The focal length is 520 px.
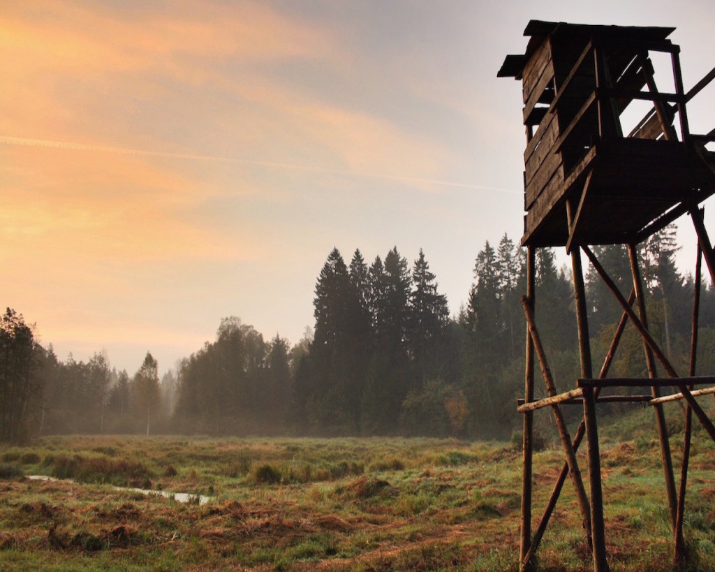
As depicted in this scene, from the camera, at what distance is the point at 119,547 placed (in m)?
11.4

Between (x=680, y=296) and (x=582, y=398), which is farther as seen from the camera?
(x=680, y=296)

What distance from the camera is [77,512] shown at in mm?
14781

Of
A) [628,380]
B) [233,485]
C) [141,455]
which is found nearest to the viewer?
[628,380]

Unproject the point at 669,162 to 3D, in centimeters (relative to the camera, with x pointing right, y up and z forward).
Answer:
(390, 155, 653)

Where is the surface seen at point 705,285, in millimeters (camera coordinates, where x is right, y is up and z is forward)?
(49471, 99, 74188)

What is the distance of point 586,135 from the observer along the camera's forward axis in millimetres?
8117

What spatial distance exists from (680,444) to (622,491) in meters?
9.07

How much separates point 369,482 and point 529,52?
47.9ft

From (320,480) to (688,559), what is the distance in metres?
19.2

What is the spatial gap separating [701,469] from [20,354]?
59.3m

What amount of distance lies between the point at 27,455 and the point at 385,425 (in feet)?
134

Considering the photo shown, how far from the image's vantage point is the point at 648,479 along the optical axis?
55.0ft

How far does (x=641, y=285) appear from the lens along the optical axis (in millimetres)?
8602

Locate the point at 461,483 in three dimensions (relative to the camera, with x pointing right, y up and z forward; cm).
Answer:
(380, -719, 1898)

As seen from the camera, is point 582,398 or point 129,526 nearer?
point 582,398

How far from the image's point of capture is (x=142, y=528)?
1275cm

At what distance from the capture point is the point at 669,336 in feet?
158

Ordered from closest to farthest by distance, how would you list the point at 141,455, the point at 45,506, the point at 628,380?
the point at 628,380 < the point at 45,506 < the point at 141,455

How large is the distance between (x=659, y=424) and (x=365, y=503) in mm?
10753

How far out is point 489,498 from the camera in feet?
52.2

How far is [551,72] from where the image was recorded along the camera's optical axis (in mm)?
7891

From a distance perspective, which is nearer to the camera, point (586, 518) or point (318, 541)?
point (586, 518)
